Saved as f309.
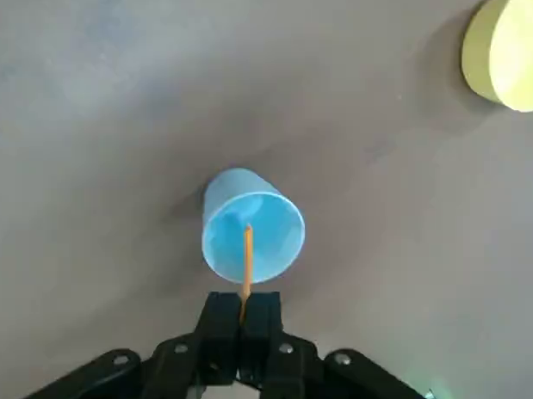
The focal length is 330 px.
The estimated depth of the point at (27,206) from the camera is 27cm.
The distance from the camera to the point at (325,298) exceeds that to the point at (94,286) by 8cm.
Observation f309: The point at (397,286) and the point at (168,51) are 36cm apart.
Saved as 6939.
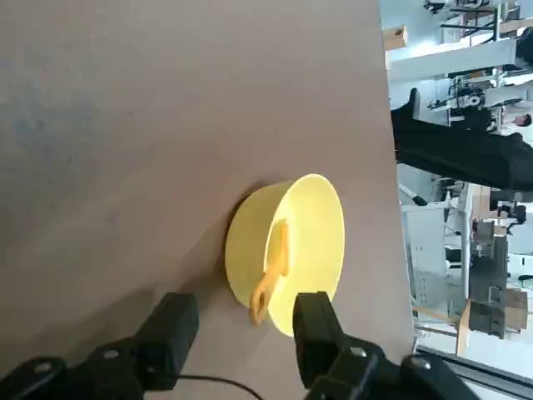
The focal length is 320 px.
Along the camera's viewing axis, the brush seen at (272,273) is 19cm out.
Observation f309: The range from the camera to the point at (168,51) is 26cm.
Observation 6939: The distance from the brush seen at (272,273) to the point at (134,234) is 8cm.
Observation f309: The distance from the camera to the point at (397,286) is 41cm.
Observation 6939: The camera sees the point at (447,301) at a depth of 270cm.
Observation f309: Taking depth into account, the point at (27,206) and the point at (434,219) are 41cm apart.
